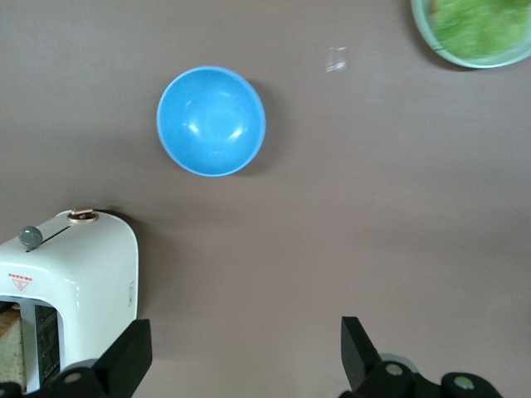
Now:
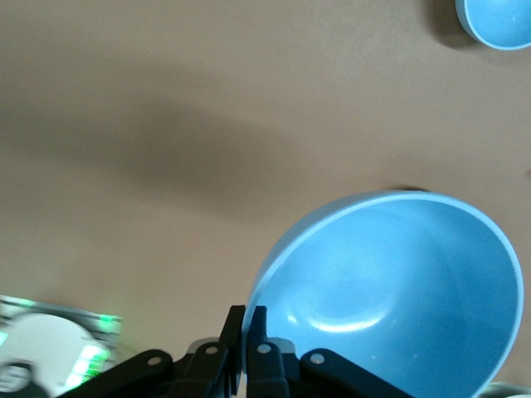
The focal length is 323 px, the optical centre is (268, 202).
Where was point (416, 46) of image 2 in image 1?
out of view
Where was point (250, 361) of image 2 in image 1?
on the gripper
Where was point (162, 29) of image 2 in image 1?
[387, 179]
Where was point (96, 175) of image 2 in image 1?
[326, 301]
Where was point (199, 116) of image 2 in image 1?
[416, 239]
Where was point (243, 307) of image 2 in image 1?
on the gripper
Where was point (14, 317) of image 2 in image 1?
out of view
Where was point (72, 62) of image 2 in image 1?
[314, 216]
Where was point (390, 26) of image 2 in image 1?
out of view
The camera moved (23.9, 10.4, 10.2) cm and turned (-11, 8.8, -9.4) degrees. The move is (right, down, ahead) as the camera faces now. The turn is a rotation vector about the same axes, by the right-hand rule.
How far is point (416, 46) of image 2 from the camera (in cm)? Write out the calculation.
Match in image 1: out of view, so can't triangulate
Depth by eye: about 40.3 cm
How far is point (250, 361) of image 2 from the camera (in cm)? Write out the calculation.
Match in image 1: it moves with the camera, so can't triangulate
Depth by eye: about 11.0 cm
